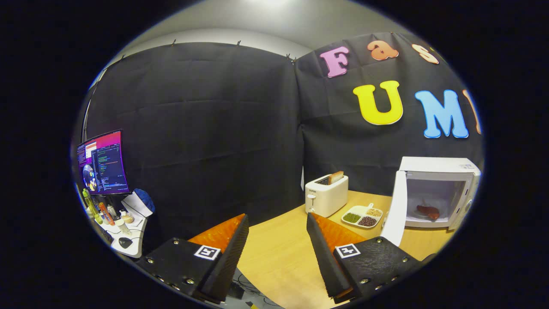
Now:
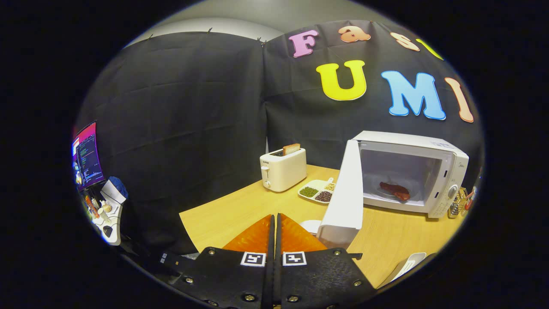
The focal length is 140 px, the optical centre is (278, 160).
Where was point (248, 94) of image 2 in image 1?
[285, 116]
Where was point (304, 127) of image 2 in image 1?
[342, 152]
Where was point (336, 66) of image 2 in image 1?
[372, 87]
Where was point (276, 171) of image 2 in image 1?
[322, 200]
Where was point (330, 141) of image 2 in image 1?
[368, 167]
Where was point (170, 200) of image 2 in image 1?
[201, 219]
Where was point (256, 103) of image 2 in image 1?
[293, 126]
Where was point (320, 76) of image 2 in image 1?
[357, 99]
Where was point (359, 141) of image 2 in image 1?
[406, 172]
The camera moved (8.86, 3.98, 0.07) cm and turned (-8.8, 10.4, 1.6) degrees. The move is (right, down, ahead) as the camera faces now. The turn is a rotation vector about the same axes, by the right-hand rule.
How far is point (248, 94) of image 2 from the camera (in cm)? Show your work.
Same point in image 1: (285, 116)
Lens distortion: too large to triangulate
Estimated depth ≈ 89.6 cm
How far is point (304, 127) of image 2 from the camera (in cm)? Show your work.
Same point in image 1: (342, 152)
Lens distortion: too large to triangulate
Estimated depth ≈ 90.1 cm
